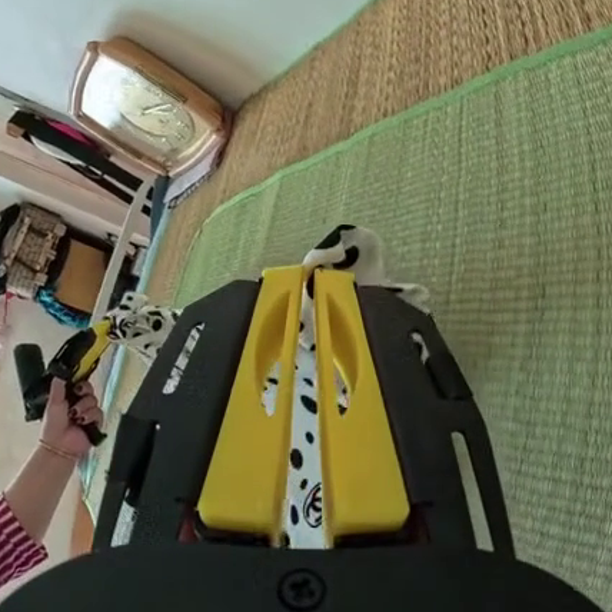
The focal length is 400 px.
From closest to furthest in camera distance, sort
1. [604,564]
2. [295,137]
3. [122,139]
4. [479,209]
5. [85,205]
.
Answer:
[604,564] → [479,209] → [295,137] → [122,139] → [85,205]

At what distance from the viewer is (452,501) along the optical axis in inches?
2.48

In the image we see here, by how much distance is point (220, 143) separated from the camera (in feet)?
2.71

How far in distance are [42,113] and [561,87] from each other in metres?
1.36

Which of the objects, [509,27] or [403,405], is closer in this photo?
[403,405]

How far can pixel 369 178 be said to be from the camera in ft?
1.32

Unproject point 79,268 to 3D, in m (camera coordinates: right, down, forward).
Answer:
(-1.378, -0.217, 2.218)

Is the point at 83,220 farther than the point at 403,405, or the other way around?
the point at 83,220

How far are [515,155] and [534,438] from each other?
0.20 metres

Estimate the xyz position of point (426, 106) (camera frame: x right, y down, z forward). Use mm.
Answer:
(121, -197, 361)

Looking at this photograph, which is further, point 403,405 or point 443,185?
point 443,185

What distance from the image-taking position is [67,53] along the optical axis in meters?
0.74

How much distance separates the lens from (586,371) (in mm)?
195

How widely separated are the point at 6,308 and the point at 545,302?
315.1cm

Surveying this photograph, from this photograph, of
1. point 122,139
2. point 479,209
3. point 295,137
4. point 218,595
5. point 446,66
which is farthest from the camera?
point 122,139

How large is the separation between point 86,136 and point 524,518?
1.39 meters

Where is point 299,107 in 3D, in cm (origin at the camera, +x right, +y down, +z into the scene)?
(-1.0, -31.3, 59.1)

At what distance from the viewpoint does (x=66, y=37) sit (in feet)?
2.24

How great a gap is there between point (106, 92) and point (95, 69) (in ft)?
0.28

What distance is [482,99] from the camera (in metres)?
0.30

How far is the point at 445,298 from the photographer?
28.9cm

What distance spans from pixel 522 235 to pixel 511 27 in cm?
21.8

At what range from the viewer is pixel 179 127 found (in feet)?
2.87
